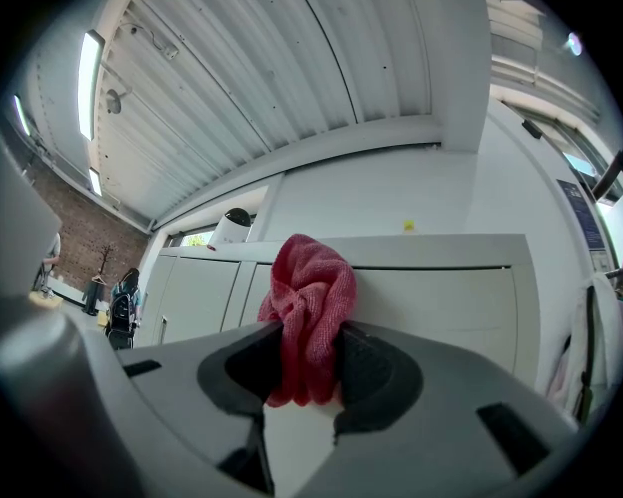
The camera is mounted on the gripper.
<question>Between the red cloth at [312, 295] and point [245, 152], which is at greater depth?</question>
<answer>Point [245, 152].</answer>
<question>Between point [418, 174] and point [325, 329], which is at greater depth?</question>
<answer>Point [418, 174].</answer>
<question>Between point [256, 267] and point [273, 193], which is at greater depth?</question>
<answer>Point [273, 193].</answer>
